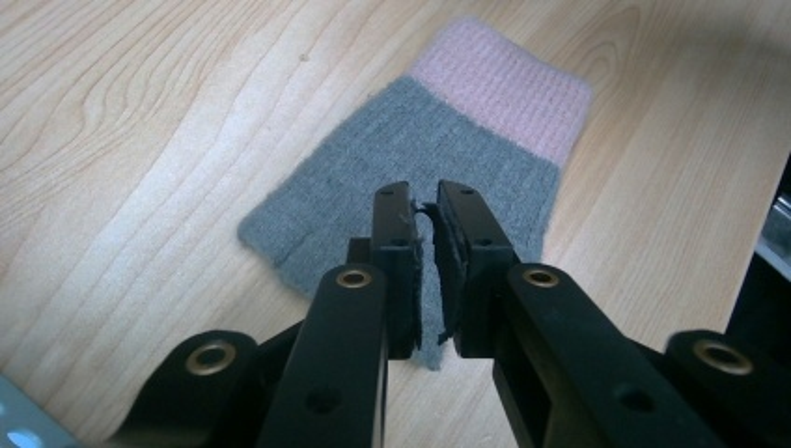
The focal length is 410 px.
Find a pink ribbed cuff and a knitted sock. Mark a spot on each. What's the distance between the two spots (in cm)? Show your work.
Pink ribbed cuff: at (523, 98), depth ≈ 20.7 cm
Knitted sock: at (472, 122), depth ≈ 19.5 cm
Offset in the image plane ≈ 3.2 cm
Depth offset = 20.7 - 19.5 = 1.2 cm
Total distance = sqrt(offset in the image plane^2 + depth offset^2) = sqrt(3.2^2 + 1.2^2) = 3.4 cm
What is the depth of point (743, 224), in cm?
20.8
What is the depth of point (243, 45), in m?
0.19
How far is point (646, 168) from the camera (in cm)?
20.8
